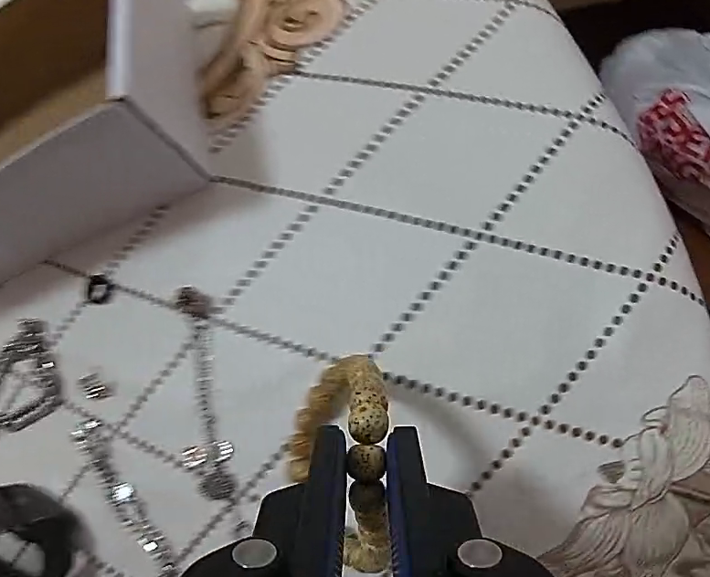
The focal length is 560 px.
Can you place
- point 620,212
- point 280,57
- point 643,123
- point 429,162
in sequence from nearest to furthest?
point 620,212, point 429,162, point 280,57, point 643,123

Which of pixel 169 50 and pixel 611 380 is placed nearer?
pixel 611 380

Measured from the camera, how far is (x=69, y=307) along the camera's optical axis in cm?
23.9

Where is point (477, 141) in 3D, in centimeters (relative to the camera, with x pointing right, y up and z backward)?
(4.7, 5.7, -20.9)

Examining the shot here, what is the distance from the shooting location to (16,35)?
24.2cm

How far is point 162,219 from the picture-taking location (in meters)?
0.24

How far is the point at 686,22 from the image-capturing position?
2.010 ft

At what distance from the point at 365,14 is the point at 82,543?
27.0cm

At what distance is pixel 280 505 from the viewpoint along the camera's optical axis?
0.09 meters

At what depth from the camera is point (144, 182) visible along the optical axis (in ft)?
0.72

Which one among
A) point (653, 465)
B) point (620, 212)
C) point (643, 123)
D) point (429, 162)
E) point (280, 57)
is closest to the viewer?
point (653, 465)

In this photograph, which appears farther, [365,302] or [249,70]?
[249,70]

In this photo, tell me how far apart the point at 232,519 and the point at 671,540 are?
0.15 metres

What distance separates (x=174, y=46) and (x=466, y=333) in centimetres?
17.9

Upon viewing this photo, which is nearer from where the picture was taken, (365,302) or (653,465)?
(653,465)

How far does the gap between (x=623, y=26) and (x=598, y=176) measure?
24.33 inches

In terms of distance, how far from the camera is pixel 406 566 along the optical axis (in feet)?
0.24

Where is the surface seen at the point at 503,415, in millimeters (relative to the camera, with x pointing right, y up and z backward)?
(49, -42, -179)

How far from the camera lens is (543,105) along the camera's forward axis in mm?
207

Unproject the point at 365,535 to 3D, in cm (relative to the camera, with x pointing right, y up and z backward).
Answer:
(0.2, -5.8, -12.3)

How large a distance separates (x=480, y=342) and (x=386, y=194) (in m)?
0.07

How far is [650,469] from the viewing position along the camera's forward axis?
16.0 cm

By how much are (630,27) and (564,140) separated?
1.999 ft
